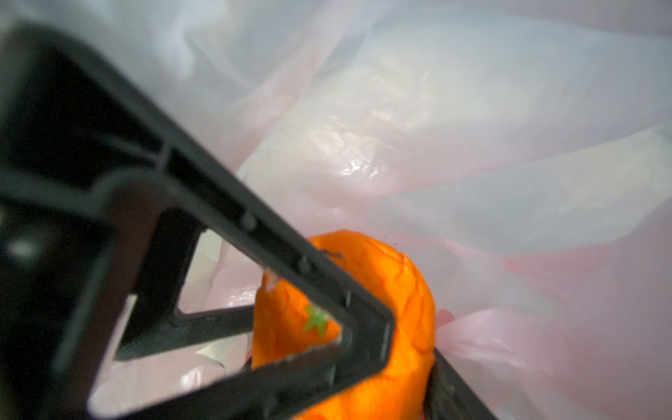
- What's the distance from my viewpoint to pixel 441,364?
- approx. 0.078 meters
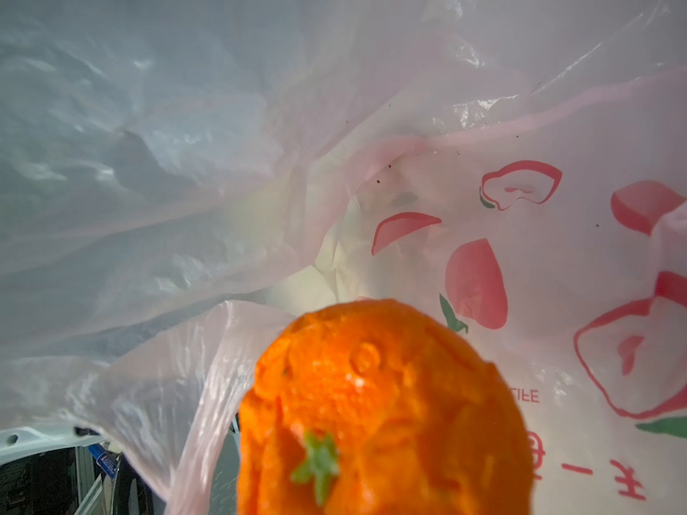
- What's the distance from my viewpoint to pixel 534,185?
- approx. 0.196 meters
